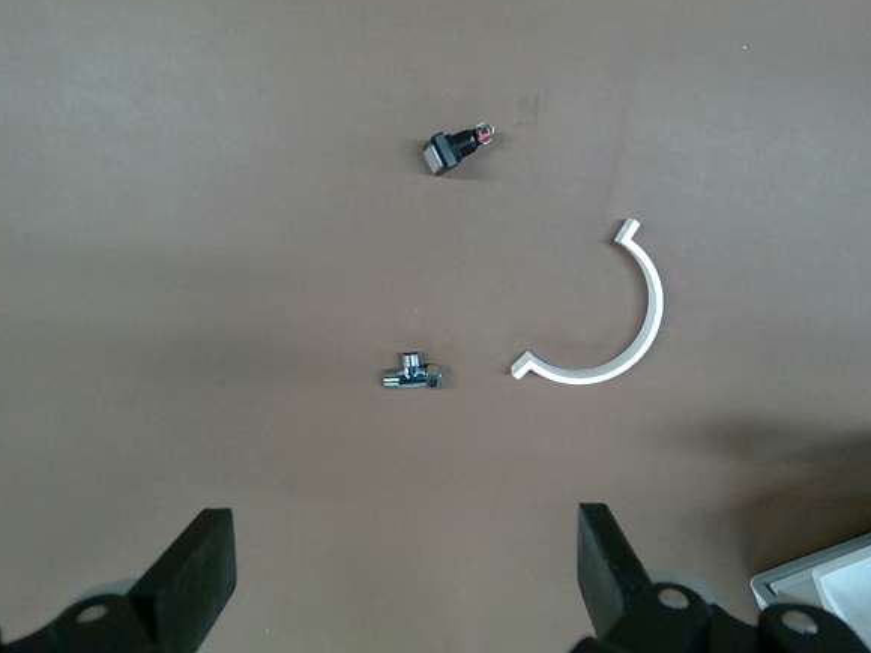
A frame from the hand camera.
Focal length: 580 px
> What is the projected distance from the fingertips to the small metal fitting along the approach direction?
(a) 28.0 inches
(b) 16.5 inches
(c) 47.5 inches
(b) 16.5 inches
